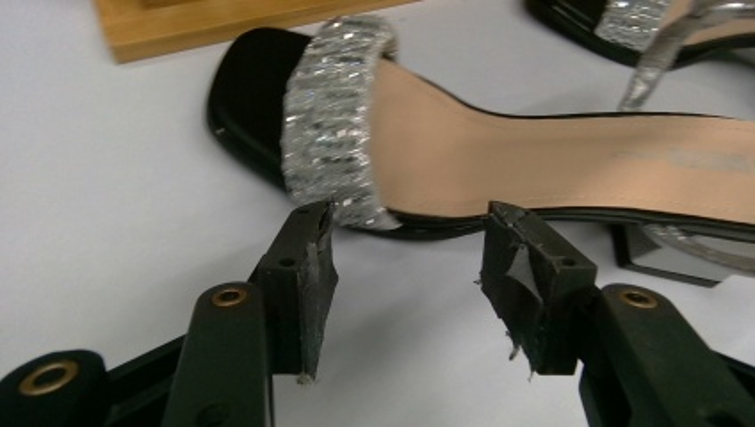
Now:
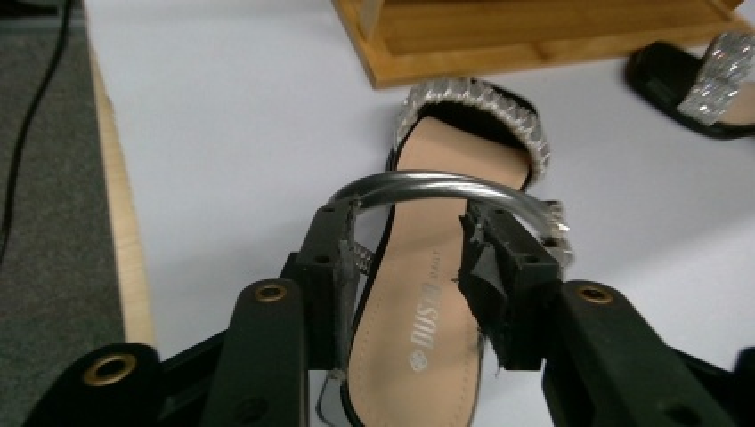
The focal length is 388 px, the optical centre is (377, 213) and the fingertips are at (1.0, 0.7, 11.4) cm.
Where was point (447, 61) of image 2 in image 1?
[236, 8]
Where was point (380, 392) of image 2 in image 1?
out of view
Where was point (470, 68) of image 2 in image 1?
[276, 14]
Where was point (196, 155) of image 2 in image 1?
out of view
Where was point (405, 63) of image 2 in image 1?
[162, 17]
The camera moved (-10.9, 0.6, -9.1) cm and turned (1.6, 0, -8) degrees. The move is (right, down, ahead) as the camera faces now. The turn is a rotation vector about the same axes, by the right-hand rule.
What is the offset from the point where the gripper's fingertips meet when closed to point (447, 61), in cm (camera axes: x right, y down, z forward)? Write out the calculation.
In image 1: (236, 8)
Lens distortion: small
With the camera's turn undone = (236, 8) rotated by (-1.6, 0, 8) degrees = (267, 4)
Shift in x = 267 - 447 = -180 px
Pixels from centre = 267 - 377 = -110 px
Depth = (focal length * move right - pixels from centre * move ahead) / shift = (388 * (-10.9) - (-110) * (-9.1)) / (-180) = (-4229.2 - 1001) / (-180) = -5230.2 / (-180) = 29.1 cm
Right of the camera = (x - centre x) * depth / focal length = (447 - 377) * 29.1 / 388 = 5.2 cm
Down from the camera = (y - centre y) * depth / focal length = (61 - 213) * 29.1 / 388 = -11.4 cm
From the fingertips = (right, down, depth) - fingertips = (5.2, -11.4, 29.1) - (1.0, 0.7, 11.4) = (4.2, -12.1, 17.7) cm
Between the fingers? no
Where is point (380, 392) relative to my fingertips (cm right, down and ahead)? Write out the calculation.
In image 1: out of view, so can't triangulate
Estimated depth ~ 16.1 cm
Right of the camera = (x - centre x) * depth / focal length = (380 - 377) * 16.1 / 388 = 0.1 cm
Down from the camera = (y - centre y) * depth / focal length = (392 - 213) * 16.1 / 388 = 7.4 cm
From the fingertips = (right, down, depth) - fingertips = (0.1, 7.4, 16.1) - (1.0, 0.7, 11.4) = (-0.9, 6.7, 4.7) cm
Between the fingers? no
